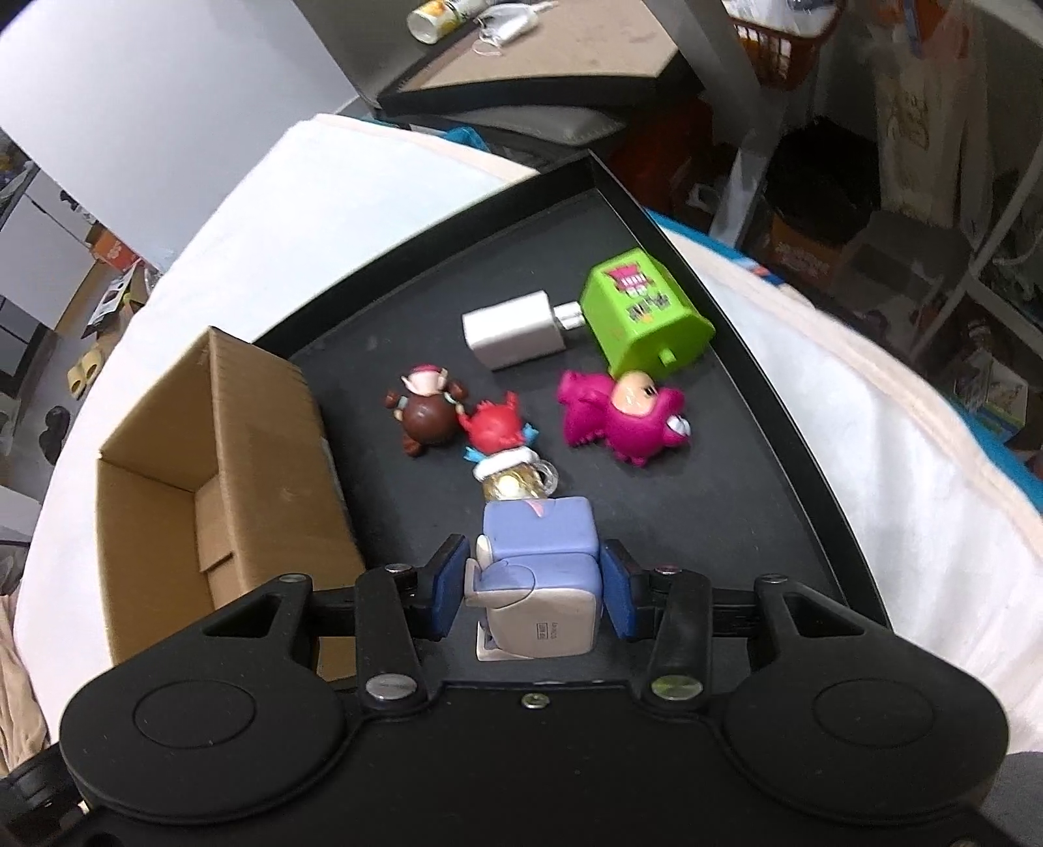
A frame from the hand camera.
### Which lateral direction should the tray at pixel (737,496) be displaced in so that it is horizontally centred in the frame, the camera remaining stationary?
Left

### Toward the tray at pixel (737,496) in the image: is the white charger moved up or down?
Down

### From the camera's view, to reach the white charger, which way must the tray at pixel (737,496) travel horizontally?
Left

### Up or down in the image: which way must the green cube at pixel (643,316) move to reach the tray at pixel (737,496)?
Down

